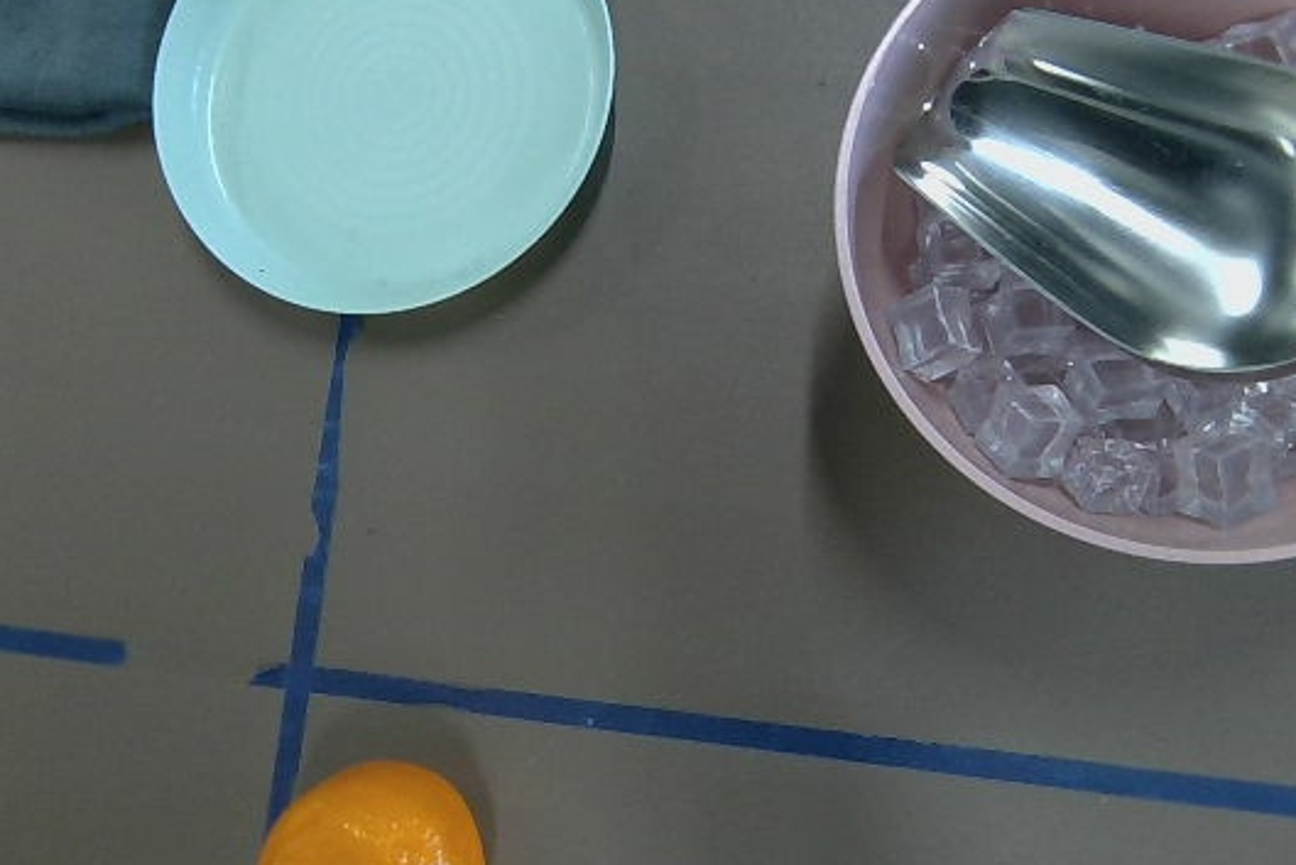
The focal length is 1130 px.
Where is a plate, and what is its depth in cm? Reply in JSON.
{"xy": [383, 104], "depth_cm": 45.5}
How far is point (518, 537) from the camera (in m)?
0.425
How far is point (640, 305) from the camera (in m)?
0.432
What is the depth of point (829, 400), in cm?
41.8
